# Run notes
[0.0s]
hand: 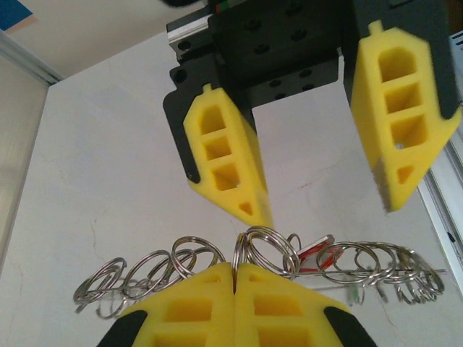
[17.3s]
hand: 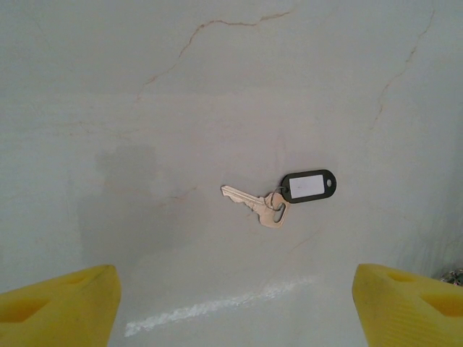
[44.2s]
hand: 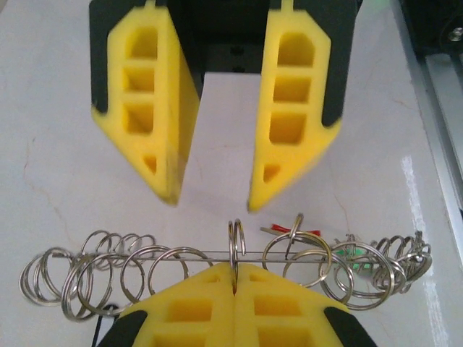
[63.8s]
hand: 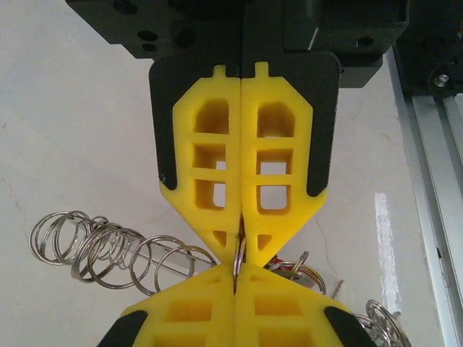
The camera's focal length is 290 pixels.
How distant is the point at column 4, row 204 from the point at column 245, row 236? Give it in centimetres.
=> 32.8 centimetres
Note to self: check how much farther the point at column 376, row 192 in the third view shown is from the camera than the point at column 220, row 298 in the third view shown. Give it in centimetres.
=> 18.2 centimetres
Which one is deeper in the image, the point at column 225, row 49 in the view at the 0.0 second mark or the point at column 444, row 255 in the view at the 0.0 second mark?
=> the point at column 444, row 255 in the view at the 0.0 second mark
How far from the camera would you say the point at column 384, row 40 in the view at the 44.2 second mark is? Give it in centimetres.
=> 31.6 centimetres
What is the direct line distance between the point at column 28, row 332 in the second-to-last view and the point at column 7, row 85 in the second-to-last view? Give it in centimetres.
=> 39.7 centimetres
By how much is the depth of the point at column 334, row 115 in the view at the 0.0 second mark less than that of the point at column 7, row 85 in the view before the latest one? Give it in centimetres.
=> 8.1 centimetres
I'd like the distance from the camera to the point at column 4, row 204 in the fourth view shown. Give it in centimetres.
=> 30.3 centimetres
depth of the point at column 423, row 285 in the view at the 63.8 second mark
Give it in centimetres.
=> 21.9 centimetres
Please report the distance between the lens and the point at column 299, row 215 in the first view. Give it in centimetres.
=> 35.3 centimetres
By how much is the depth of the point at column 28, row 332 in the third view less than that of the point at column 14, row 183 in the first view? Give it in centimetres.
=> 34.6 centimetres
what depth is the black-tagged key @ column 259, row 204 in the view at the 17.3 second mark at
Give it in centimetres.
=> 19.9 centimetres
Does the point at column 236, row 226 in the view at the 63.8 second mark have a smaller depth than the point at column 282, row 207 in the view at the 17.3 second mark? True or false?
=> true
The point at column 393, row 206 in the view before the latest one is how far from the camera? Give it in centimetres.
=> 24.2 centimetres
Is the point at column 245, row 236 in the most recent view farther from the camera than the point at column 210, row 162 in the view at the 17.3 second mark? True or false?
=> false
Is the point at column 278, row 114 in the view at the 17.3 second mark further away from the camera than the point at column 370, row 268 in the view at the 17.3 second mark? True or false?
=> true
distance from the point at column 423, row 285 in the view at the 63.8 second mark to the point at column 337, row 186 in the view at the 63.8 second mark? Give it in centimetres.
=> 10.3 centimetres
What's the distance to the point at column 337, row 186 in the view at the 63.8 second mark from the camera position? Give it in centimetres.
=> 26.8 centimetres
